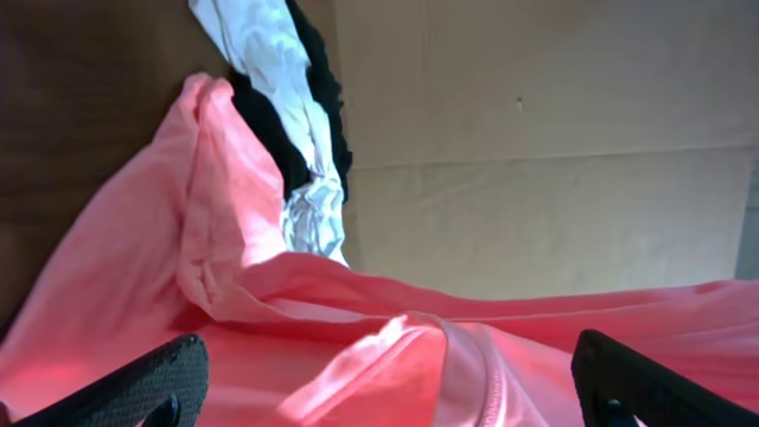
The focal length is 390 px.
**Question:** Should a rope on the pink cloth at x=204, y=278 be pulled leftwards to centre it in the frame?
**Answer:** No

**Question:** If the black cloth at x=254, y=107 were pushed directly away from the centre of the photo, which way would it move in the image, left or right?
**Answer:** Left

